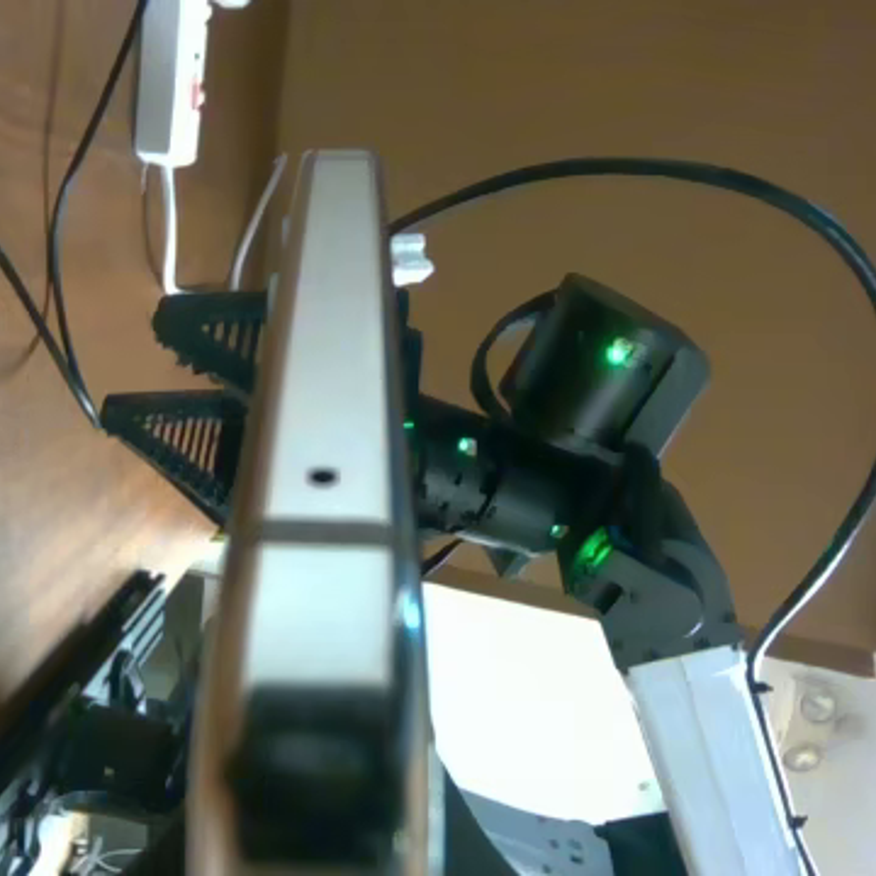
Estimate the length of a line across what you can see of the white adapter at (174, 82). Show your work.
Real size ≈ 4.1 cm
Endpoints: (139, 79), (202, 85)
Size in the image = √((202 − 139)² + (85 − 79)²) = 63 px
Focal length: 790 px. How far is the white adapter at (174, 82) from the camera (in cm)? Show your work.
Depth = focal length × real size / size in the image = 790 × 4.1 / 63 = 51.4 cm
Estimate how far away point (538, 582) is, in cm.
95.9
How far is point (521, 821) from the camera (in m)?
0.467
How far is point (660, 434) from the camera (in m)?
0.339
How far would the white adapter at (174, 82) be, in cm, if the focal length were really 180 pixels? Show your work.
Depth = focal length × real size / size in the image = 180 × 4.1 / 63 = 11.7 cm
